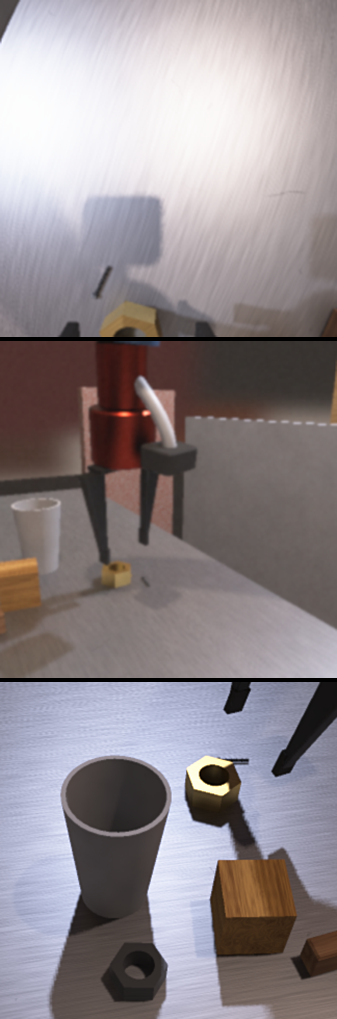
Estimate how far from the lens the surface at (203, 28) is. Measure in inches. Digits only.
6.9
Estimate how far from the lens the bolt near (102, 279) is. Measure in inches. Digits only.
6.6
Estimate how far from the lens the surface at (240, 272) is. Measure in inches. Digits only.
6.8
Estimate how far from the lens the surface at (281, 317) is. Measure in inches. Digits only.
6.8
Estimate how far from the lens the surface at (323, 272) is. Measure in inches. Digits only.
6.8
